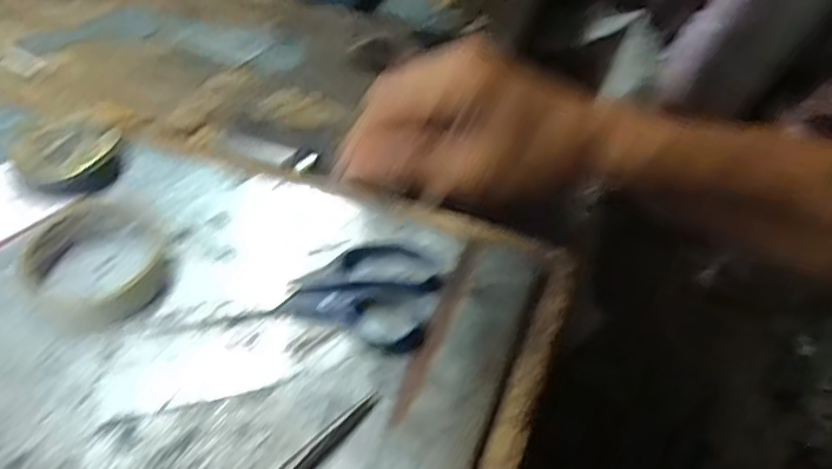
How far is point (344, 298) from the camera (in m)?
0.40
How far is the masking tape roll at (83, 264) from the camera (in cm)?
42.6
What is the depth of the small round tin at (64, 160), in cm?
48.3
